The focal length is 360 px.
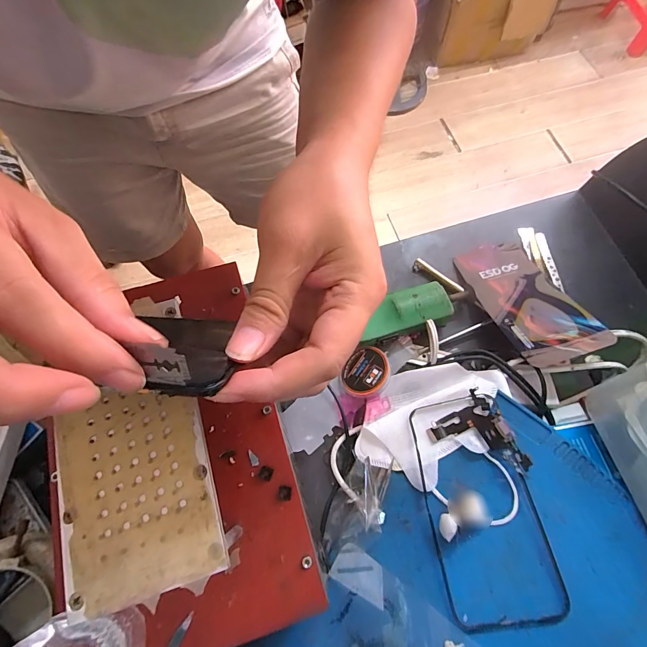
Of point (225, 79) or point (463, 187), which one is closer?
point (225, 79)

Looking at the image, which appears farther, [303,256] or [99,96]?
[99,96]

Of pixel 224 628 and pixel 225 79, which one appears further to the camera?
pixel 225 79

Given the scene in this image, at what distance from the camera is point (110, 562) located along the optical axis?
0.188 metres

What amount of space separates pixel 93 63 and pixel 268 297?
0.241 meters

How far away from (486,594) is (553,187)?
1.579 m

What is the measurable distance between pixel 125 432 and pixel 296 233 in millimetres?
151

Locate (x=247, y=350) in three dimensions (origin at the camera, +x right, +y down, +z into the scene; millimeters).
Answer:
(-36, 13, 170)

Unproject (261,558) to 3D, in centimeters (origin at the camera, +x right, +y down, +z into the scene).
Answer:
(-4.0, 15.3, 23.6)

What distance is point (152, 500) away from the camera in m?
0.198

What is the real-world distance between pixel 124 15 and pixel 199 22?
4.8cm

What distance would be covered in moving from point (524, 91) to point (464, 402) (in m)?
1.900

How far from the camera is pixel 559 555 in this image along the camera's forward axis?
24.2 cm

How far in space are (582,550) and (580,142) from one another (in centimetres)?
184.9

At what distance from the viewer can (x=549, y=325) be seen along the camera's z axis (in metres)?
0.332

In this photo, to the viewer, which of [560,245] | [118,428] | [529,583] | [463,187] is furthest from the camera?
[463,187]

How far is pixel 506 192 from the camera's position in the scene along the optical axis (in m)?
1.438

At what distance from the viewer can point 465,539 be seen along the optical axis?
267 millimetres

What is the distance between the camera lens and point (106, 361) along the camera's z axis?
0.433 ft

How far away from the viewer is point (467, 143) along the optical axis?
59.28 inches

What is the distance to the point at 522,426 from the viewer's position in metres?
0.289

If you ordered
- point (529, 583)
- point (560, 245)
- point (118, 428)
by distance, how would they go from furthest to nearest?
point (560, 245), point (529, 583), point (118, 428)

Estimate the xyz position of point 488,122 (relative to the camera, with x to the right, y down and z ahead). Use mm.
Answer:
(711, -863, 1560)
